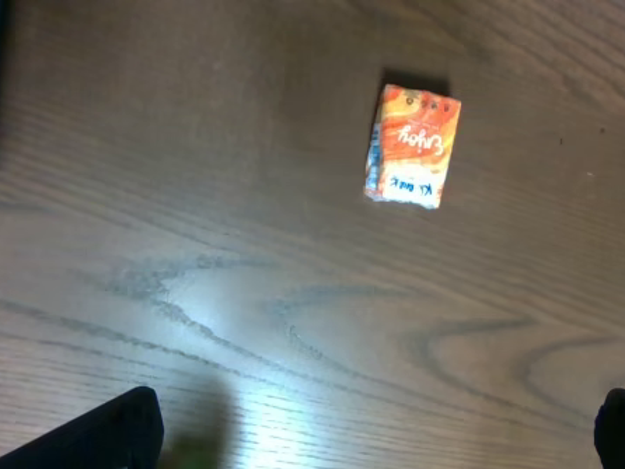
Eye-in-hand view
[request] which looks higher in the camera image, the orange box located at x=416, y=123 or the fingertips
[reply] In the camera image, the orange box located at x=416, y=123 appears higher than the fingertips.
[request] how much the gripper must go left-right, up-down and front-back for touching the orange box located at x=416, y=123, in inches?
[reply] Estimate: 1.0 inches to the right, 0.7 inches up and 9.2 inches forward.
